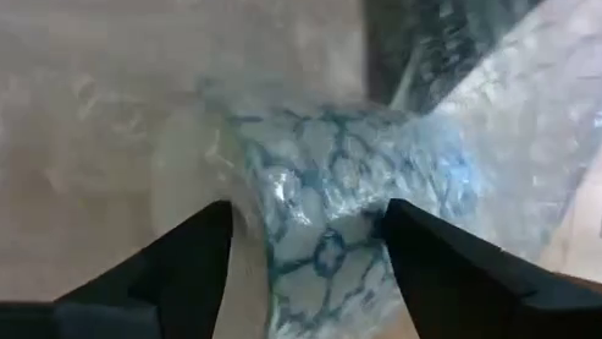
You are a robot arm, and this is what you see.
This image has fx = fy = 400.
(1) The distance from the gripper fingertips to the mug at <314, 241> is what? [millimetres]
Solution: 16 mm
